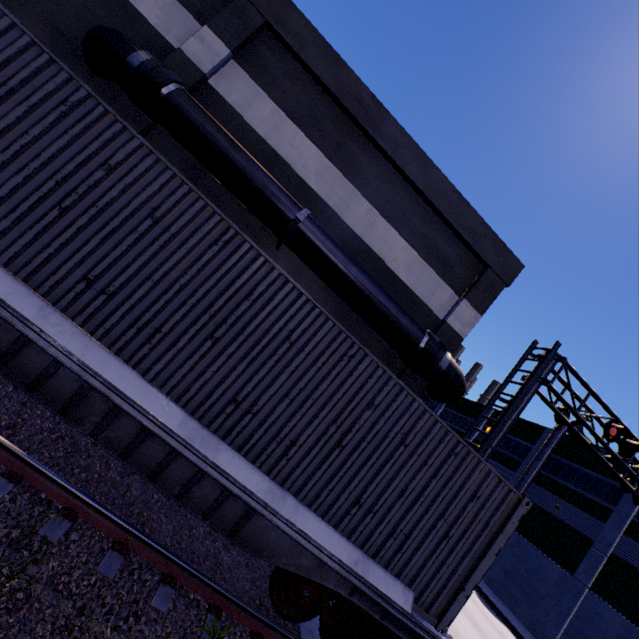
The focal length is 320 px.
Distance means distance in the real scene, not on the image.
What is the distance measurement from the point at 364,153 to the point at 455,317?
602 cm

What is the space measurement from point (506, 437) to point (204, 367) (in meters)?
39.7

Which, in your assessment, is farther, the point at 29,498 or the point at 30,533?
the point at 29,498

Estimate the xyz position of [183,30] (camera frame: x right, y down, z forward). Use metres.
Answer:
(-3.78, -8.02, 8.87)

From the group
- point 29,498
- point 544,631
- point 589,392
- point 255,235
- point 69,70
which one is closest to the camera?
point 29,498

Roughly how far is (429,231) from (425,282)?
170 cm

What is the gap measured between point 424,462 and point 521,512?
6.98 ft

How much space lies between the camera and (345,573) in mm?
4734

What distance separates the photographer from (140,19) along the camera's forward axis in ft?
28.3

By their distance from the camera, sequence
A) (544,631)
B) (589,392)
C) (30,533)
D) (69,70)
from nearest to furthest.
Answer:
(30,533)
(69,70)
(589,392)
(544,631)

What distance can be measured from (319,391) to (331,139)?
8301 millimetres

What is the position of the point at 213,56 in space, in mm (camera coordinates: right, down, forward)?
(-2943, -7282, 8844)

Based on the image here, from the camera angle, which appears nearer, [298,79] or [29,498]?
[29,498]

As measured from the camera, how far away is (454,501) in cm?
538

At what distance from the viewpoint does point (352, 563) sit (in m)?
4.81

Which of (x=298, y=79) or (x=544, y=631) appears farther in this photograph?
(x=544, y=631)

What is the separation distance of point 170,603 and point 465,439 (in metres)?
8.68

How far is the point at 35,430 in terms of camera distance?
4.69 meters

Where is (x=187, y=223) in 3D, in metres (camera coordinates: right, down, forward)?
(-1.84, -1.34, 4.45)

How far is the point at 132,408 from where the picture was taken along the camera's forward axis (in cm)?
409

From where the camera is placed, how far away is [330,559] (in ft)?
15.4

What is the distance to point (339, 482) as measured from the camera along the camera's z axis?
16.3ft

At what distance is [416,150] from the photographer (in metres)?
10.2
